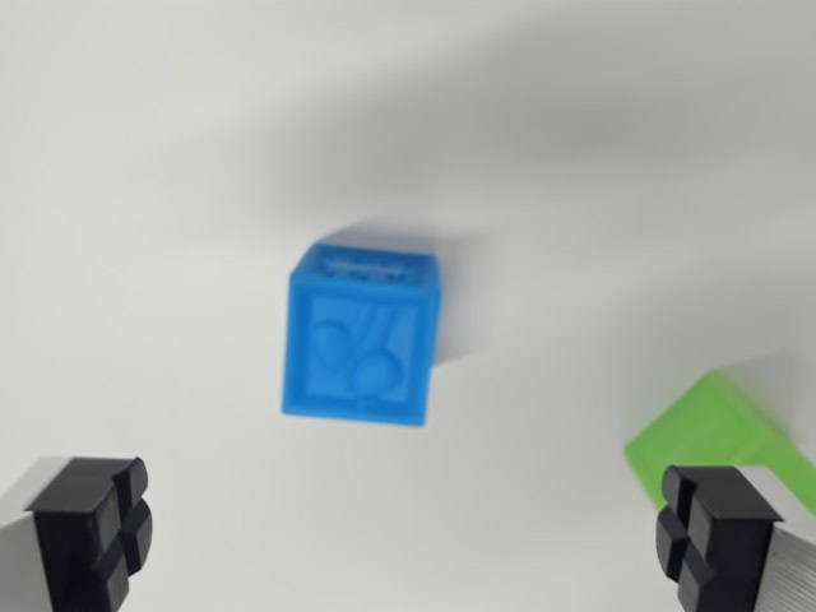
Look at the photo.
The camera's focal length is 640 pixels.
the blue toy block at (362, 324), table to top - 5 cm.
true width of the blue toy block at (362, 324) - 5 cm.
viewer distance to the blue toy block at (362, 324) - 23 cm.
